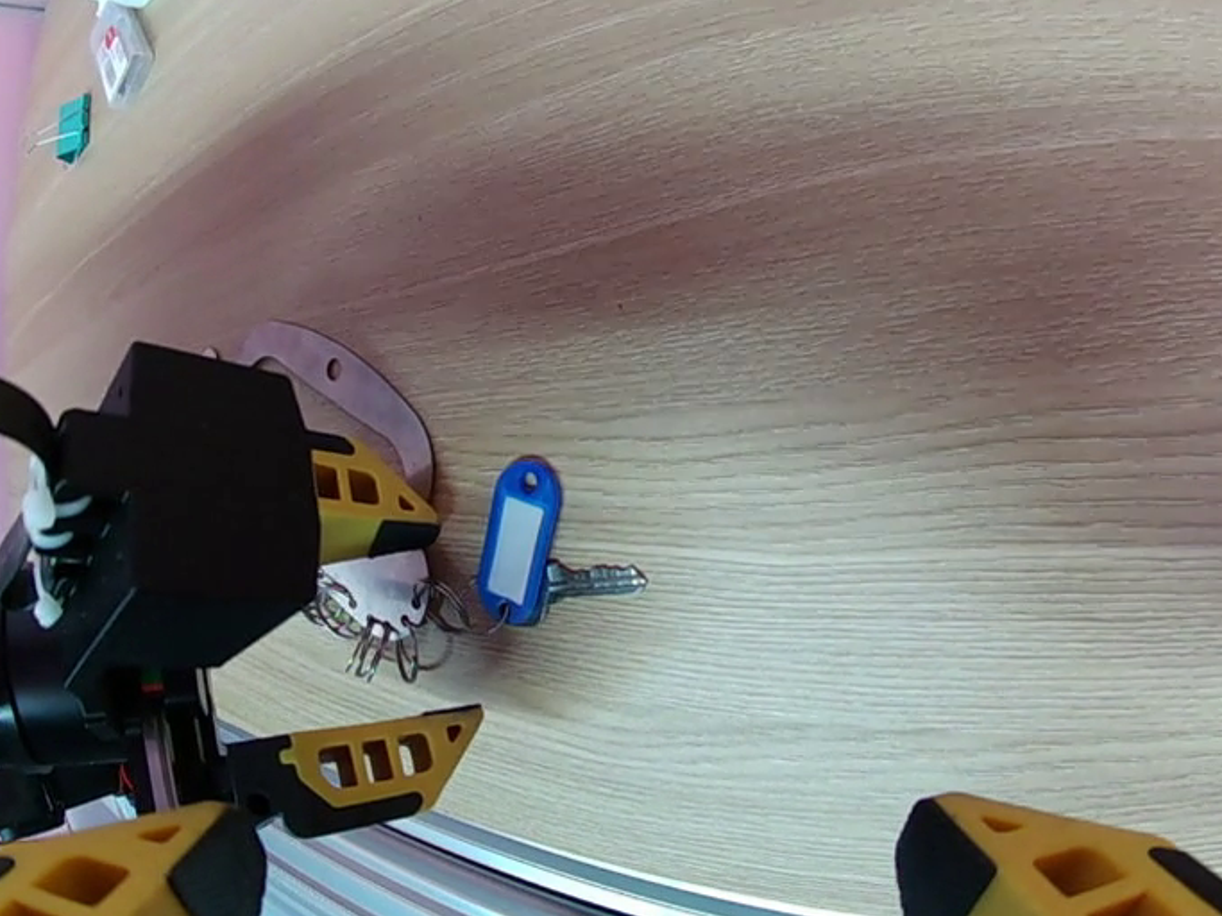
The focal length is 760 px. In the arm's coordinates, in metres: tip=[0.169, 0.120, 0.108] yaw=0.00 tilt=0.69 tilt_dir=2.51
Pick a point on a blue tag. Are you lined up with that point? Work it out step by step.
Blue tag: pixel (528, 489)
Spot straight below the gripper: (809, 654)
Offset right in the image ≈ -0.081 m
Offset up in the image ≈ 0.036 m
Image right, in the arm's axes = (cos(yaw), sin(yaw)) = (cos(0.00), sin(0.00)) = (1.000, 0.000)
Image up, in the arm's axes = (-sin(yaw), cos(yaw)) = (0.000, 1.000)
Move = offset right · image right + offset up · image up = -0.081 · (1.000, 0.000) + 0.036 · (0.000, 1.000) = (-0.081, 0.036) m
New position = tip + move = (0.169, 0.120) + (-0.081, 0.036) = (0.088, 0.156) m
Length of the move = √((-0.081)² + 0.036²) = 0.089 m
Lined up (within 0.02 m)? 0.089 ≥ 0.02, so no
